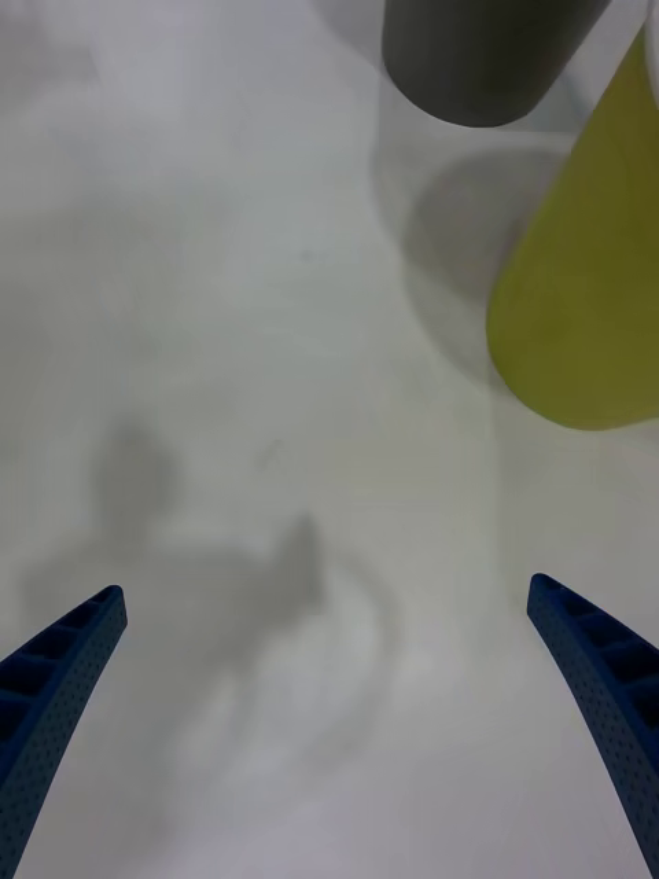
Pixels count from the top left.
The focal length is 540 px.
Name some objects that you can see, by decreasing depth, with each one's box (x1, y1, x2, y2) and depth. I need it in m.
- dark gray cup: [383, 0, 608, 126]; 0.402 m
- yellow cup: [487, 32, 659, 429]; 0.295 m

